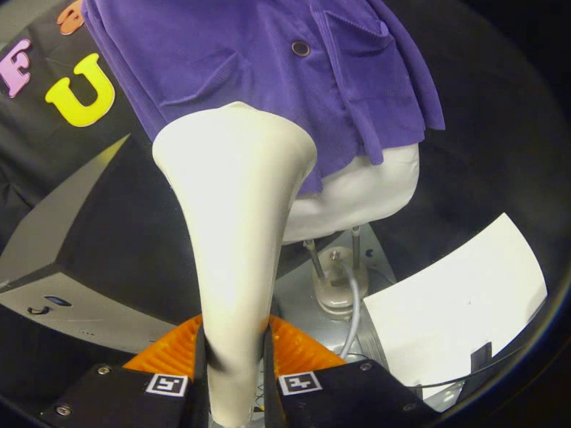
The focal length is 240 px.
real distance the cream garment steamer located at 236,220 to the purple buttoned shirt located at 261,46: 0.242 metres
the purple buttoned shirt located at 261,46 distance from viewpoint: 0.206 metres
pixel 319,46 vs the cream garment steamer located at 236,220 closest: the cream garment steamer located at 236,220
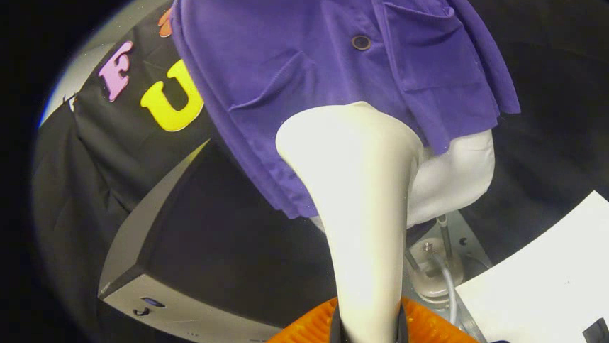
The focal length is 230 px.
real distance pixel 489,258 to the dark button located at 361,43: 1.265 metres
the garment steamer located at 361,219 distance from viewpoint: 0.108 metres
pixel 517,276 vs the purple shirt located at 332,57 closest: the purple shirt located at 332,57
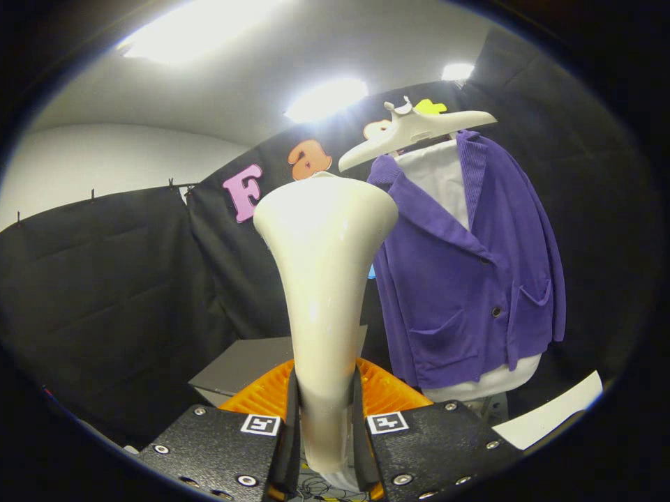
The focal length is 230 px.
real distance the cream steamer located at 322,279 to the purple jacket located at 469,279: 0.375 metres
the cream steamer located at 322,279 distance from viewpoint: 0.110 metres
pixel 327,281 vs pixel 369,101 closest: pixel 327,281
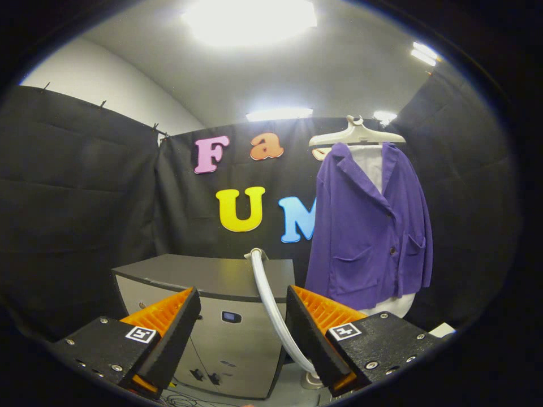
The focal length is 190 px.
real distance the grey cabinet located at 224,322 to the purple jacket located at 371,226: 0.479 metres
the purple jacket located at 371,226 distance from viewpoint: 0.486 metres
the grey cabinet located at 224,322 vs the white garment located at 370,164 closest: the grey cabinet
